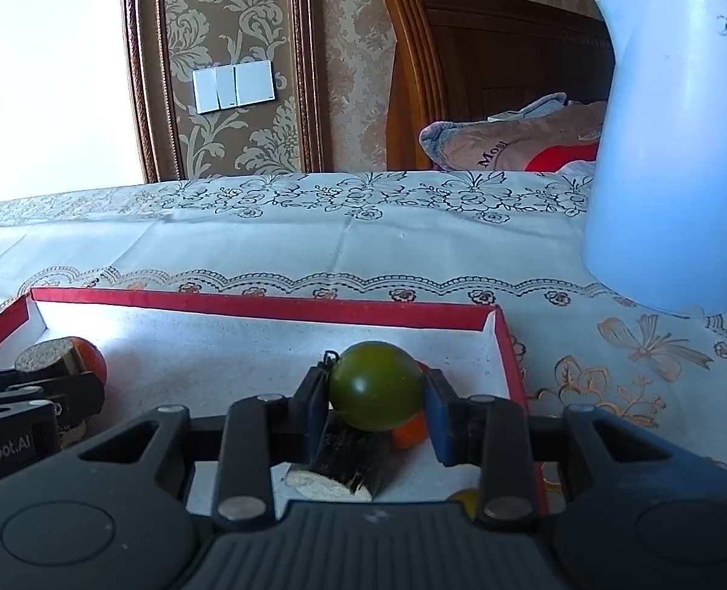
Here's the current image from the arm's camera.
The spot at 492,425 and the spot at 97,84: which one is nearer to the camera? The spot at 492,425 is closer to the camera.
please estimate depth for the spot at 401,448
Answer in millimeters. Roughly 189 mm from the viewpoint.
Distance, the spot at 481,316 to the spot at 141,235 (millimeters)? Just about 342 mm.
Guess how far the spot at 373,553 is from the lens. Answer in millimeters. About 51 mm.
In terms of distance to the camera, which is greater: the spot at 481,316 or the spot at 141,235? The spot at 141,235 is the farther one.
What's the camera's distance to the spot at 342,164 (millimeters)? About 1134 mm.
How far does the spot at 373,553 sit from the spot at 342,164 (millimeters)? approx 1145 mm
